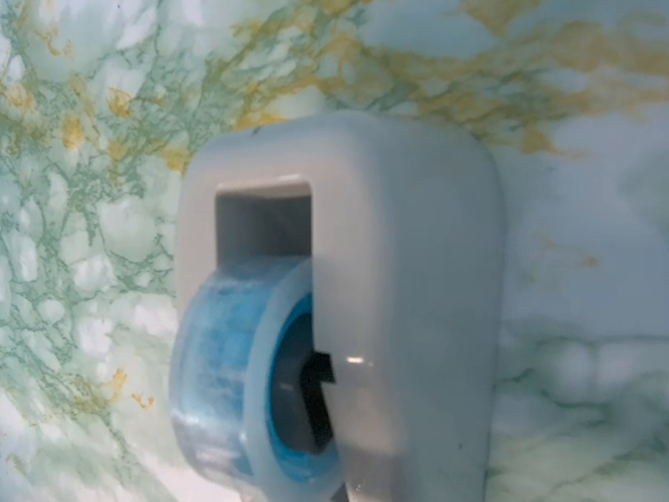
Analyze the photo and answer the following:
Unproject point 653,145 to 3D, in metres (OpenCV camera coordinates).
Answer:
(0.057, -0.017, 0.106)

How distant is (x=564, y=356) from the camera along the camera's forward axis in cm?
11.3

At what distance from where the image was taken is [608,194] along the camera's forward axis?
0.109 m

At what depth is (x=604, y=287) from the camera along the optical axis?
110 mm

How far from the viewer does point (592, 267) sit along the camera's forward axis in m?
0.111

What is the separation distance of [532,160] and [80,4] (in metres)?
0.173

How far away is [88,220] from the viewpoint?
0.625 feet

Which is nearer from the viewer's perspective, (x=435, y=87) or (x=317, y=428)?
(x=317, y=428)

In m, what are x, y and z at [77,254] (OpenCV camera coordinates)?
(-0.109, 0.001, 0.195)

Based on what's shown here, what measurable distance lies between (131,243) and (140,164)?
0.028 meters

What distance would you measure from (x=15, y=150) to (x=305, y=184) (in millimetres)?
199

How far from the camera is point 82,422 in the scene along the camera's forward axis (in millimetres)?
199

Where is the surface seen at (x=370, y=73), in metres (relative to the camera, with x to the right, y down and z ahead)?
(0.008, -0.041, 0.132)

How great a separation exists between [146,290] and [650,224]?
14.6 centimetres

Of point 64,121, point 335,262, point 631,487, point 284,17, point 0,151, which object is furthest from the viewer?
point 0,151

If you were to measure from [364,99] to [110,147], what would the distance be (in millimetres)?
105

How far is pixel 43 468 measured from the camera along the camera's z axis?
0.717ft

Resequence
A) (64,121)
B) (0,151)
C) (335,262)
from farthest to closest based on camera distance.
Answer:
(0,151)
(64,121)
(335,262)

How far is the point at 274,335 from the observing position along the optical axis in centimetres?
7.9

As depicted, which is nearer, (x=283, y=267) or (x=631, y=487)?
(x=283, y=267)

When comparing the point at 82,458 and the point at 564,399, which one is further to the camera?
the point at 82,458

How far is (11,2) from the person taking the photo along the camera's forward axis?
8.37 inches

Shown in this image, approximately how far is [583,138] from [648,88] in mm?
12
